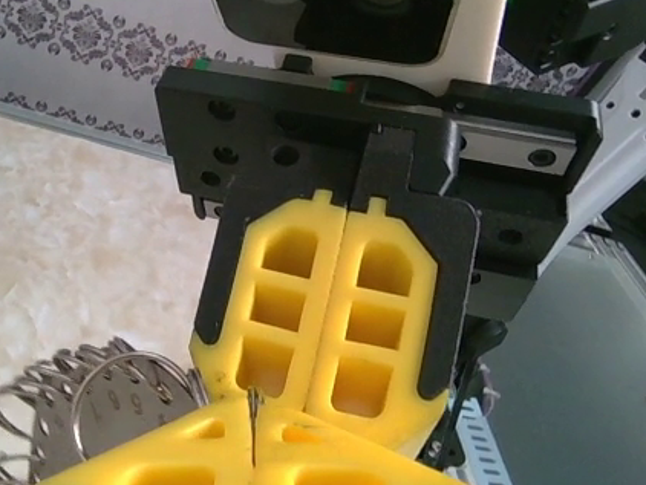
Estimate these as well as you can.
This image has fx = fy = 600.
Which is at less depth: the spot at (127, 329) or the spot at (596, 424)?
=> The spot at (127, 329)
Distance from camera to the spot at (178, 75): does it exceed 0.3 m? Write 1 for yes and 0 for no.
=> 0
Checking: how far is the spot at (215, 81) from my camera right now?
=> 0.139 m
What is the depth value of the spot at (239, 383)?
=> 0.120 m
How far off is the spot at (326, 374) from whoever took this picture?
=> 0.115 m
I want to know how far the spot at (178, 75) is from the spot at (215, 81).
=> 0.009 m
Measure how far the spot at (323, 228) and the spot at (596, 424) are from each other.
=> 0.658 m
